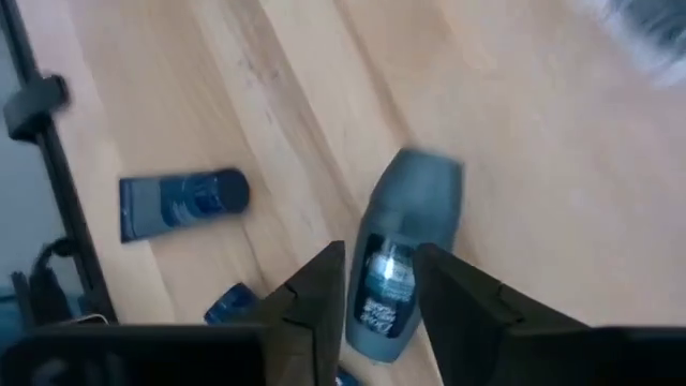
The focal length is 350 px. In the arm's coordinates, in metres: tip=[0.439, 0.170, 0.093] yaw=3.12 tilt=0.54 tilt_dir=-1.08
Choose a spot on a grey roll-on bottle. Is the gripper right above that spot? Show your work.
Grey roll-on bottle: at (411, 219)
Going straight down, the gripper lands at: (400, 247)
Error right in the image ≈ 0.006 m
Error up in the image ≈ 0.013 m
Image right, in the arm's axes = (cos(yaw), sin(yaw)) = (cos(3.12), sin(3.12)) = (-1.000, 0.022)
Image up, in the arm's axes = (-sin(yaw), cos(yaw)) = (-0.022, -1.000)
Move = error right · image right + error up · image up = 0.006 · (-1.000, 0.022) + 0.013 · (-0.022, -1.000) = (-0.006, -0.013) m
Goal = tip + move = (0.439, 0.170) + (-0.006, -0.013) = (0.433, 0.157) m
Distance to move = √((-0.006)² + (-0.013)²) = 0.014 m
Lined up (within 0.02 m)? 0.014 < 0.02, so yes
